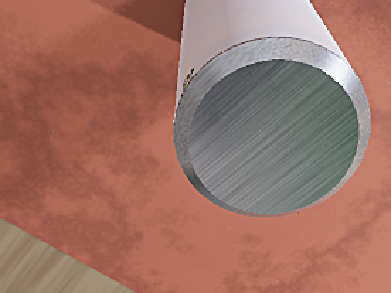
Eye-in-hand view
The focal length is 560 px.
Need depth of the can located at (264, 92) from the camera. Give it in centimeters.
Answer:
Roughly 14.1 cm.
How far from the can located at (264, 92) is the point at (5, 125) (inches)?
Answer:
I'd say 7.5 in.
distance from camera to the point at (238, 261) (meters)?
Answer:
0.335 m from the camera.
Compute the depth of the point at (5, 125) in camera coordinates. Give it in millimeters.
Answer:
Around 295 mm.
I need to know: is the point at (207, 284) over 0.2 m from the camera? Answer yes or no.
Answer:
Yes
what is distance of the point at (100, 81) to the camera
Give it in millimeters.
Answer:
About 284 mm.
